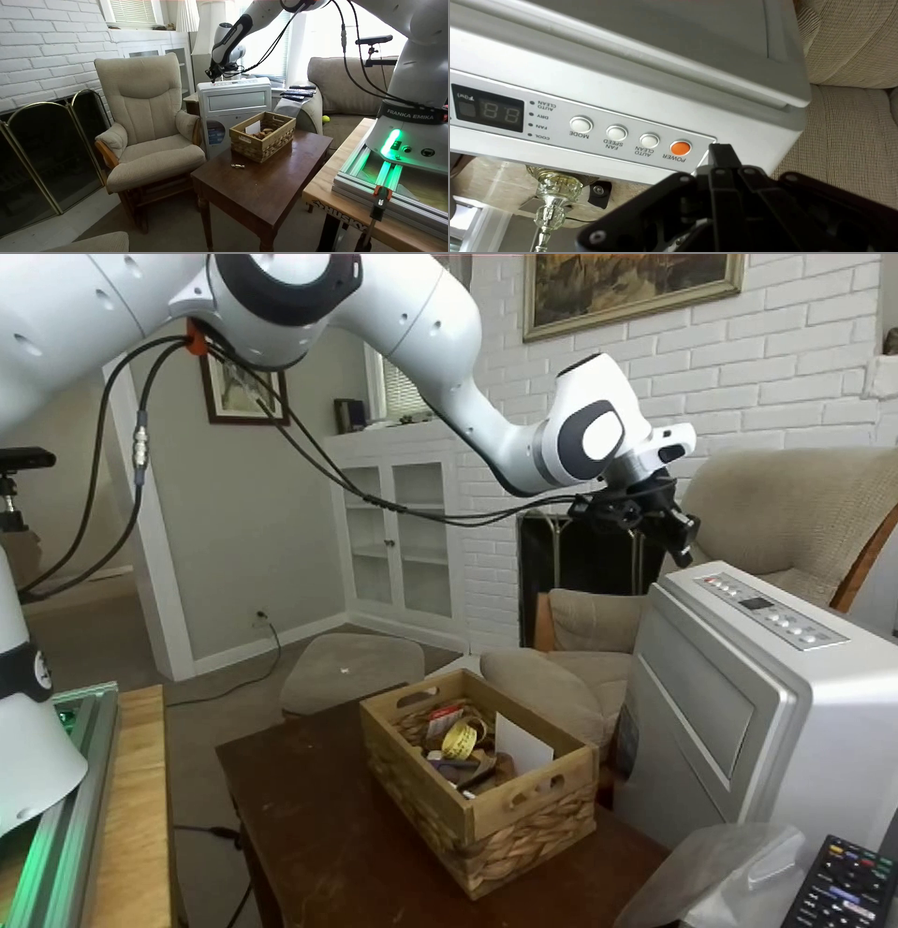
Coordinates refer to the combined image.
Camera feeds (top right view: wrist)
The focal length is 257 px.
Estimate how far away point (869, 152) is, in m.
0.659
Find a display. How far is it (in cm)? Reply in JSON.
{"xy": [489, 108], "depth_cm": 16.8}
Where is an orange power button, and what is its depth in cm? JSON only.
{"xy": [681, 148], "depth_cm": 20.9}
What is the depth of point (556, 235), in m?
1.093
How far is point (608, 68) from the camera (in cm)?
16.4
